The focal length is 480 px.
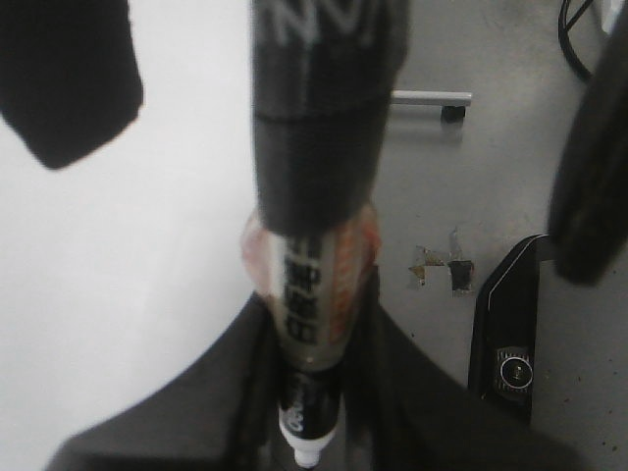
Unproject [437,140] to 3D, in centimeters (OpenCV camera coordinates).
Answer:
(28.5, -17.0, 112.2)

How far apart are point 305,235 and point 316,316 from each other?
20mm

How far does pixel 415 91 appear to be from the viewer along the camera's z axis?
1073 mm

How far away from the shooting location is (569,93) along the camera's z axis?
1.078m

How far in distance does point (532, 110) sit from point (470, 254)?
1.189 feet

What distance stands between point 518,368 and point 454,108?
600mm

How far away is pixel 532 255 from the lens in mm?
887

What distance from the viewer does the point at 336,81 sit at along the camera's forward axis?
0.063 m

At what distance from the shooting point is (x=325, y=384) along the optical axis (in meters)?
0.102

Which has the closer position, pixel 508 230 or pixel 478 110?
pixel 508 230

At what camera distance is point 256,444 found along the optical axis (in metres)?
0.067

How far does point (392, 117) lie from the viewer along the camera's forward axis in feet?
3.841

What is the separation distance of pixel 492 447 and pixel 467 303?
3.265 ft

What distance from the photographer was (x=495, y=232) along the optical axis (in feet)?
3.351

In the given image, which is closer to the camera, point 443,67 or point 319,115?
point 319,115

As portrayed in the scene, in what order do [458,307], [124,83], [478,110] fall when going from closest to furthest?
[124,83]
[458,307]
[478,110]

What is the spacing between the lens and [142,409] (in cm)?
6.3

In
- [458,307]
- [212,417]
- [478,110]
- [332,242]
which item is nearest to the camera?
[212,417]

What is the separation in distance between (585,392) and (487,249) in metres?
0.363

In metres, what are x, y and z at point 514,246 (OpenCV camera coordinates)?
(0.409, 0.067, 0.990)

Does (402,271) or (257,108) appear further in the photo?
(402,271)

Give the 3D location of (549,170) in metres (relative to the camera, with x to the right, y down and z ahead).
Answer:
(0.499, -0.093, 1.034)

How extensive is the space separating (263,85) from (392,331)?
0.174 ft
